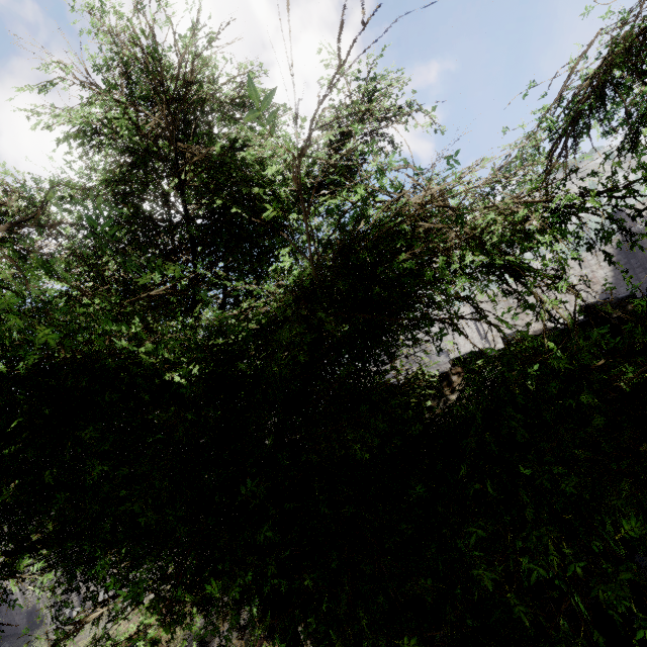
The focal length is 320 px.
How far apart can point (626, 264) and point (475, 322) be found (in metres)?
16.8

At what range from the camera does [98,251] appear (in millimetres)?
5480

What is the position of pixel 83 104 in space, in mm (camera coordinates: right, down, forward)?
(-2267, -2067, 3055)

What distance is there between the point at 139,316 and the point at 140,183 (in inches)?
137

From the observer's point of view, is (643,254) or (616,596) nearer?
(616,596)

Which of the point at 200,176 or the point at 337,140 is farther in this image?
the point at 337,140

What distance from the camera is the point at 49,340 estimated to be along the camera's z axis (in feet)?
3.96

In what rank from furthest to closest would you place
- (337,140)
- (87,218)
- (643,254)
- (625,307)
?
(643,254)
(625,307)
(337,140)
(87,218)

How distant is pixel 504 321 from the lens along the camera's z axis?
2307 mm

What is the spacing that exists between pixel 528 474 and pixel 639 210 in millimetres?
1917

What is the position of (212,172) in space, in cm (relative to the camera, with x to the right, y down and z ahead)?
(-154, -210, 449)

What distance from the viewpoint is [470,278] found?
2531 mm

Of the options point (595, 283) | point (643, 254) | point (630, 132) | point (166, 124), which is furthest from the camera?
point (595, 283)

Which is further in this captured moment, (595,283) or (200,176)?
(595,283)

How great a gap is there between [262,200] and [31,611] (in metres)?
34.3

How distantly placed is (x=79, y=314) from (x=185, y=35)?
4215 millimetres

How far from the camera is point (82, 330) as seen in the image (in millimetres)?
2113

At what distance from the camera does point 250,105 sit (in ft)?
21.2

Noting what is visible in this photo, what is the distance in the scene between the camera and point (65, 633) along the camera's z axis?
3.30 m

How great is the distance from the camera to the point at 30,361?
1.14m

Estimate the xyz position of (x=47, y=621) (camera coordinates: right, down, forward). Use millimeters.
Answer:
(-18296, 19700, 21406)

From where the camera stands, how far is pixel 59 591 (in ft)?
69.1

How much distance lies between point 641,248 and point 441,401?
257 inches
